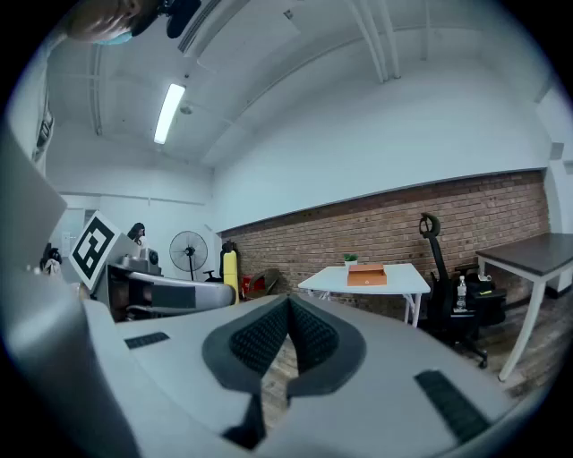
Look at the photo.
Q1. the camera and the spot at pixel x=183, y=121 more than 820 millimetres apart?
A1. yes

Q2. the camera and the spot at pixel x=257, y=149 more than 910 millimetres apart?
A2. yes

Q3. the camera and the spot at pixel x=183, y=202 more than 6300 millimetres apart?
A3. no

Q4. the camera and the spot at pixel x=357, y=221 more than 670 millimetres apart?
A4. yes

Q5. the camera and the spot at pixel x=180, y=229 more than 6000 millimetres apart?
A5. no

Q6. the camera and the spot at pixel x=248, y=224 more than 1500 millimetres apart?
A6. yes

